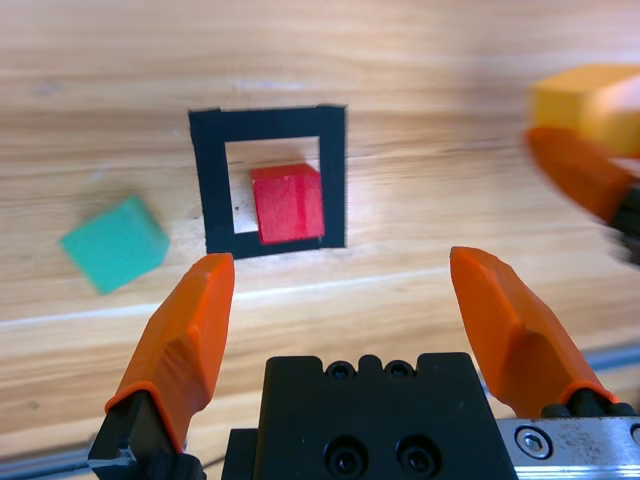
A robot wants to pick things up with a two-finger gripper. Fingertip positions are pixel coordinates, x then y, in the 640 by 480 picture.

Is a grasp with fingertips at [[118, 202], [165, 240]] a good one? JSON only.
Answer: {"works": false, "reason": "too_narrow"}

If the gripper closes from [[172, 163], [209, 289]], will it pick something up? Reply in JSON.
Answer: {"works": false, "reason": "slips"}

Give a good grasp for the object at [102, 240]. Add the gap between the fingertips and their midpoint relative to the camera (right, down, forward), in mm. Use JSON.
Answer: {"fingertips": [[107, 182], [155, 275]], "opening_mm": 67, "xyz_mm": [-119, -8, 251]}

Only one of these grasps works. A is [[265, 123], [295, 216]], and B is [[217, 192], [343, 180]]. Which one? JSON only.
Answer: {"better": "B", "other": "finger_hits_object"}

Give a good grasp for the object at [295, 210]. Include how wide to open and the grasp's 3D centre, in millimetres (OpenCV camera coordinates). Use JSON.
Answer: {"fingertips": [[236, 202], [327, 193]], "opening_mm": 62, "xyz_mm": [-24, -30, 266]}

